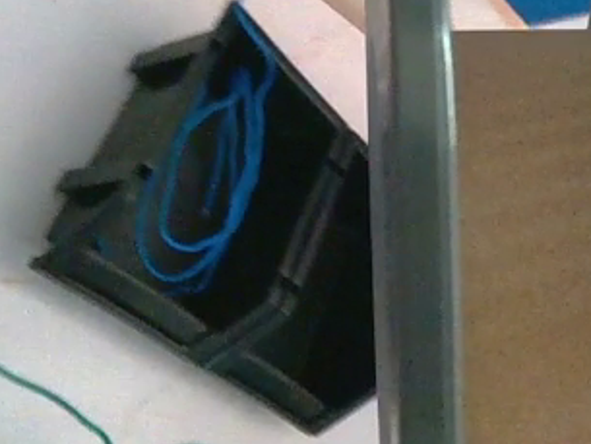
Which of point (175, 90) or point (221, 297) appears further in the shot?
point (221, 297)

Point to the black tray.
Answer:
(270, 365)

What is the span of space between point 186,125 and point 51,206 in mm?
88

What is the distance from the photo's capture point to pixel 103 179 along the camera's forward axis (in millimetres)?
415

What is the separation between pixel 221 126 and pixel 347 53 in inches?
8.02

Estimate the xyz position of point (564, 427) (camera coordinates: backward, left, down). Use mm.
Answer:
(-96, -35, 27)

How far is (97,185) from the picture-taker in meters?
0.419

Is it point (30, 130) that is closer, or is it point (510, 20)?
point (30, 130)

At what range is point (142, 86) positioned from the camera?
48.6 cm

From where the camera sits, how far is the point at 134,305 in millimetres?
445

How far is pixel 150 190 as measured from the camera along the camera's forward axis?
1.534ft

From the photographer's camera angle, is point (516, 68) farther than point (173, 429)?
No

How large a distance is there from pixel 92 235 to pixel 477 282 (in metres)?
0.334

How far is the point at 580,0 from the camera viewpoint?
1.874ft

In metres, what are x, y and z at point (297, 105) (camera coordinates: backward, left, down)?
(-0.506, -0.003, -0.076)

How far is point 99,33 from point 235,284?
0.561 ft

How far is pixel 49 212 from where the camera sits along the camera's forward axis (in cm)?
45.1

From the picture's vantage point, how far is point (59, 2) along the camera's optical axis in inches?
18.24
